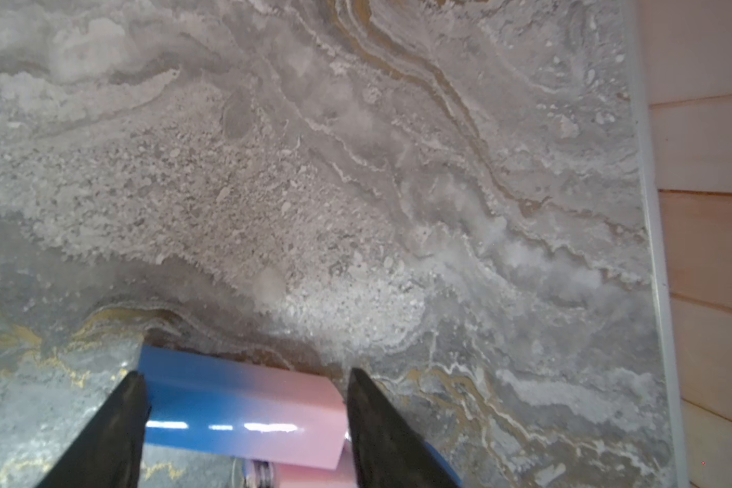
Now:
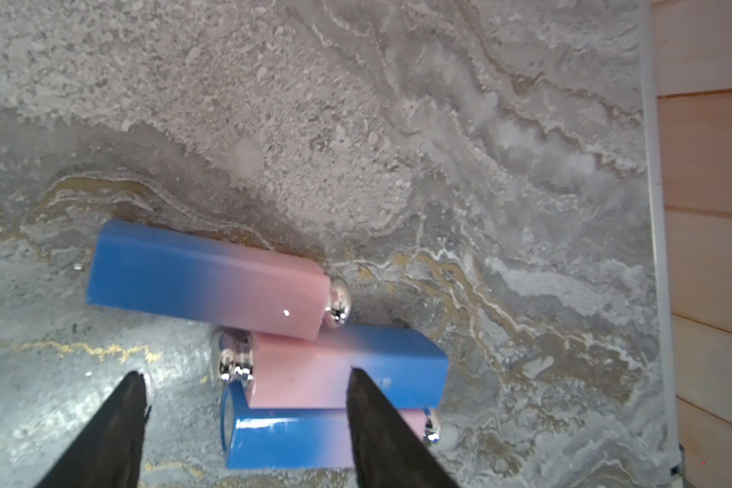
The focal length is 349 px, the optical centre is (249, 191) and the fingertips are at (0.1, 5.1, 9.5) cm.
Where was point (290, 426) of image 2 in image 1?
out of view
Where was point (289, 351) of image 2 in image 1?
[311, 482]
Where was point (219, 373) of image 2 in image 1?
out of view
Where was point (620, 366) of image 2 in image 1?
[632, 471]
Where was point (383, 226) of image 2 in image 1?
[398, 343]
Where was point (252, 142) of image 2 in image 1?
[276, 270]
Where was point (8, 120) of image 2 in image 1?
[53, 258]
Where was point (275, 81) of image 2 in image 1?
[298, 215]
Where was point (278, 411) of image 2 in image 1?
out of view
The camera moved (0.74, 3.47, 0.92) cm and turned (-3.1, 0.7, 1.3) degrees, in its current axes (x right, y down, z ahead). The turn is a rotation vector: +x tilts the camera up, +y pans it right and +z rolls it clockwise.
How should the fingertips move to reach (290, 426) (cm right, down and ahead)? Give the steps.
Same point in image 1: out of view, so can't triangulate
Estimated depth ≈ 11.1 cm
Right of the camera ≈ 1.3 cm
Down from the camera ≈ 7.0 cm
Offset = (right, down, depth) - fingertips = (1.3, 7.0, 11.1) - (0.1, 5.1, 9.5) = (1.2, 1.9, 1.6) cm
Would the fingertips close on that exact spot? no
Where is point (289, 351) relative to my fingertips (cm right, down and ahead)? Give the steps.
Same point in image 1: (311, 482)
Lens distortion: small, but non-square pixels can throw off triangulation
Estimated depth ≈ 10.8 cm
Right of the camera ≈ 1.3 cm
Down from the camera ≈ 4.6 cm
Offset = (right, down, depth) - fingertips = (1.3, 4.6, 10.8) - (0.1, 5.1, 9.5) = (1.2, -0.5, 1.3) cm
Would the fingertips close on that exact spot? maybe
